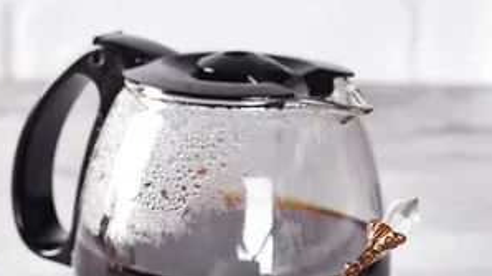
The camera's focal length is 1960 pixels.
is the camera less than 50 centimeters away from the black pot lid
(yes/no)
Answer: No
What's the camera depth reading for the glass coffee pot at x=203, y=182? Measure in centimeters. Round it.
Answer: 88 centimeters
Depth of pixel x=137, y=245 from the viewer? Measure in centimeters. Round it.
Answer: 88 centimeters
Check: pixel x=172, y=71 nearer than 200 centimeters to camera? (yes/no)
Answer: Yes
